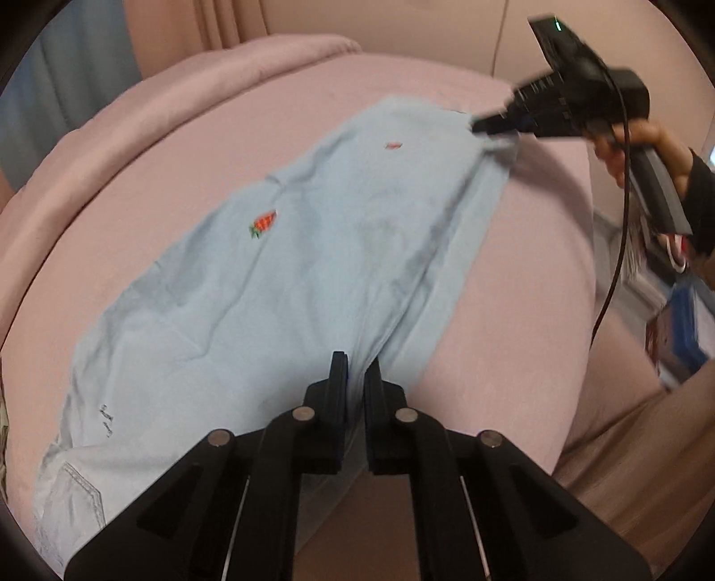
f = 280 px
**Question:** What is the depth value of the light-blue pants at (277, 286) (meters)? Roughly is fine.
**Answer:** 0.15 m.

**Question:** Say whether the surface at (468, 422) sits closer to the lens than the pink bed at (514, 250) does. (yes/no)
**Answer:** Yes.

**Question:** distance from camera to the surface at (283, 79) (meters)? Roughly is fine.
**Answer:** 0.42 m.

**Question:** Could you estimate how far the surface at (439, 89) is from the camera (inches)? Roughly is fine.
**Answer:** 13 in.

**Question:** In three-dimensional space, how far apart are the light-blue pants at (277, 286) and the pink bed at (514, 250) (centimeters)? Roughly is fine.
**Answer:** 16 cm.

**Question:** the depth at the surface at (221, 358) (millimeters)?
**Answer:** 134 mm.

